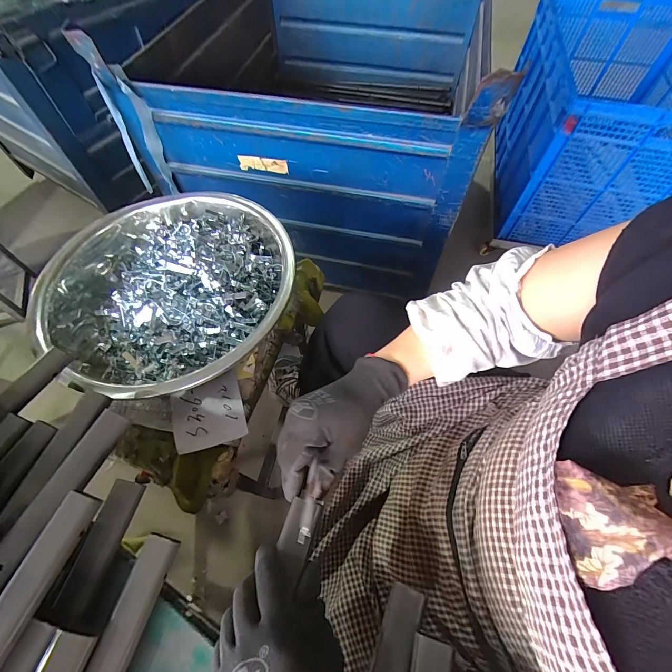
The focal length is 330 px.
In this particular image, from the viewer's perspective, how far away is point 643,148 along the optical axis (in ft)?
3.299

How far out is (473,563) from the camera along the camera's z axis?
0.307 meters

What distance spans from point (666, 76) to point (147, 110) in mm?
2267

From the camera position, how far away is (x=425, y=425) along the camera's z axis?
0.450 m

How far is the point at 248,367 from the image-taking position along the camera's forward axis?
0.522 meters

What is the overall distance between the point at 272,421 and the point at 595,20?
231.1 cm

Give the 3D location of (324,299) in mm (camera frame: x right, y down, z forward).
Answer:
(-46, -145, 1314)

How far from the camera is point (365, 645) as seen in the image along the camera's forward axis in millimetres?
375

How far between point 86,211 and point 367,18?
1.585 meters

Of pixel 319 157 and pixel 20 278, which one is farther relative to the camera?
pixel 20 278

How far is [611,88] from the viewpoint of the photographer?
1.601 m

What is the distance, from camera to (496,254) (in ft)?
4.666

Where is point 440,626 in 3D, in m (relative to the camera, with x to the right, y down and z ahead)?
(0.109, 0.306, 0.342)

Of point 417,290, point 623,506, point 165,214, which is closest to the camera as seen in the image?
point 623,506

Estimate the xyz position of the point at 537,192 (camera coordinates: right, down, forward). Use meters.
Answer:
(0.731, -0.519, 1.179)

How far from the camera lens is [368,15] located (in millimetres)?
1318

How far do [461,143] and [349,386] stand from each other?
594mm

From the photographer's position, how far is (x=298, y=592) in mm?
261

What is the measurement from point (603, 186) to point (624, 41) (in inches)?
44.40

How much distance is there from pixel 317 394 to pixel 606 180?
134.9 centimetres

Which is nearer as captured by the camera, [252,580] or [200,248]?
[252,580]

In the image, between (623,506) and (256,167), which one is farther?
(256,167)

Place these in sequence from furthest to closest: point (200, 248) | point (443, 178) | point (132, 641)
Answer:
point (443, 178) > point (200, 248) > point (132, 641)
